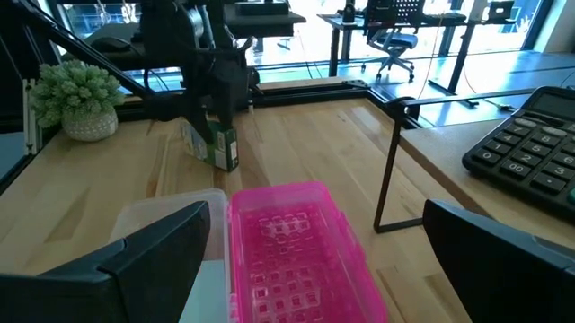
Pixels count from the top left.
Q1. What distance separates the spot at x=200, y=217 from the camera? I need it in m.
A1. 0.098 m

Q2. For my depth test, please say which of the spot at x=209, y=21 and the spot at x=32, y=136 is the farther object.
A2. the spot at x=32, y=136

Q3. What is the depth value of the spot at x=514, y=218? I need it in m.
A3. 0.200 m

Q4. For this photo, is the spot at x=334, y=212 or the spot at x=92, y=60 closer to the camera?
A4. the spot at x=334, y=212

Q5. Say the depth of the spot at x=363, y=178. I need it in m.
A5. 0.481 m

Q6. The spot at x=32, y=136 is how far from the spot at x=209, y=21? I need it in m.
A6. 0.439 m

Q7. Q: distance between the spot at x=363, y=178 and the spot at x=200, y=217? I need it in m.
A7. 0.410 m

Q8. Judging from the image, how far is the spot at x=92, y=60 from the spot at x=334, y=212? I need it in m.
A8. 0.559 m

